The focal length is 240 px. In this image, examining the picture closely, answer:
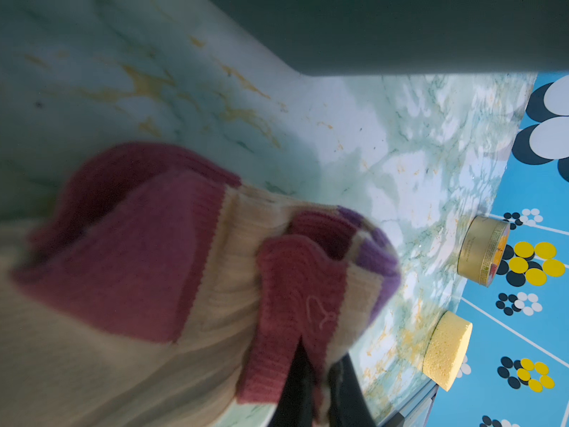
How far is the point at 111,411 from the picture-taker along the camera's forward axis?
3.20 inches

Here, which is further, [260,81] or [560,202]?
[560,202]

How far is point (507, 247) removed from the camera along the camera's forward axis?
404 millimetres

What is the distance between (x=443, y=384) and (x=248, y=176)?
0.415m

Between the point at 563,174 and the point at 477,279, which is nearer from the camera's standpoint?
the point at 477,279

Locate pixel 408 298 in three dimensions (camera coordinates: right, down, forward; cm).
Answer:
(12.8, 8.1, 23.2)

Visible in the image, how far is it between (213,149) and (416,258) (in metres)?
0.214

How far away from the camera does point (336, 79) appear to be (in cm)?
10.6

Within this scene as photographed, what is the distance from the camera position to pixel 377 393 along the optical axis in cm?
24.4

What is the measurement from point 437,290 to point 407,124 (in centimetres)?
24.2

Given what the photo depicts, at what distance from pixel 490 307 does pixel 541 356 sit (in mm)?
92

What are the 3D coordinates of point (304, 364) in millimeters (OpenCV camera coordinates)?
(7, 43, 74)

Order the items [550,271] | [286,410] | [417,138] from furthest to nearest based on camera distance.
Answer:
[550,271] → [417,138] → [286,410]

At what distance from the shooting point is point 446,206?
0.235 m

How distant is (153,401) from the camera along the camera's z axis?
0.090 meters

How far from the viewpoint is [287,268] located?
8.3 cm

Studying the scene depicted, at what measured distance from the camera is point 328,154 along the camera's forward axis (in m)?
0.115

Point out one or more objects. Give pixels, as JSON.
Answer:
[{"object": "green tray", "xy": [437, 33]}]
